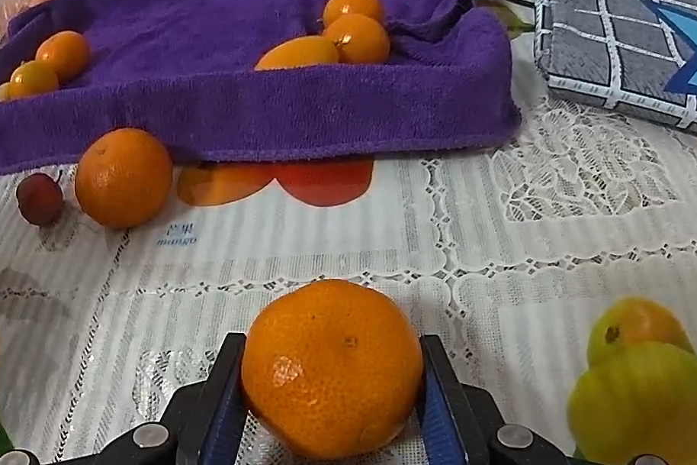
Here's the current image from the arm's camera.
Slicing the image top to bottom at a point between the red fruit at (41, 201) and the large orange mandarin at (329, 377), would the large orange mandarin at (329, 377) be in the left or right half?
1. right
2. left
1
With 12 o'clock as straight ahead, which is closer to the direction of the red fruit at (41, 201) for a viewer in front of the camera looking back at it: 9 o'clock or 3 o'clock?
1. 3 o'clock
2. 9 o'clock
1
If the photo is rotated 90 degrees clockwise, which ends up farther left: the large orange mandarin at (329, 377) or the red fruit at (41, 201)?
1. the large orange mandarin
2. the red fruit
1
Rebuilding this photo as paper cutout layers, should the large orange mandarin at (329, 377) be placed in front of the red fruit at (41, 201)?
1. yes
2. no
1
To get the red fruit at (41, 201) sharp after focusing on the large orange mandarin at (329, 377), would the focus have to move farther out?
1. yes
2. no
1
